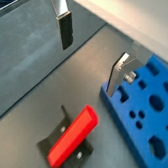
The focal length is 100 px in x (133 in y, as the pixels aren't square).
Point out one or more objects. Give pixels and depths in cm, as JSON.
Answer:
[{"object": "block", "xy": [73, 136], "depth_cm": 23.8}]

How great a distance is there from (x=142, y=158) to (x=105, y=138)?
10.2cm

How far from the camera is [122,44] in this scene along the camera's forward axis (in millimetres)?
475

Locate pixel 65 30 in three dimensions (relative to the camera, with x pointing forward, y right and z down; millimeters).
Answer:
(146, -23, -57)

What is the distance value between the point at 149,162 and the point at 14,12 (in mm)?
530

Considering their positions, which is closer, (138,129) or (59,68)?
(138,129)

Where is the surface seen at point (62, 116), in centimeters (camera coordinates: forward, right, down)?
(35.0, -6.6, 8.3)

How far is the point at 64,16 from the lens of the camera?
0.442 feet

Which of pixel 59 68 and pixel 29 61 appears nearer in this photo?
pixel 29 61

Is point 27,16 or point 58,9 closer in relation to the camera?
point 58,9

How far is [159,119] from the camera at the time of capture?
289 mm

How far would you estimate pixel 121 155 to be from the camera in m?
0.301

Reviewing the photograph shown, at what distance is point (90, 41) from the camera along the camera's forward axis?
1.597 feet

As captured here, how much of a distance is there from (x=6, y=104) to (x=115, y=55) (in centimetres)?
44.7

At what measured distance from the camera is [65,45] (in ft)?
0.523

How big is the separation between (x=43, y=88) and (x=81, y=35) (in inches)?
9.70

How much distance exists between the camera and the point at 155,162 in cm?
24.9

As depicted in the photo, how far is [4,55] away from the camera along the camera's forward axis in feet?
1.133
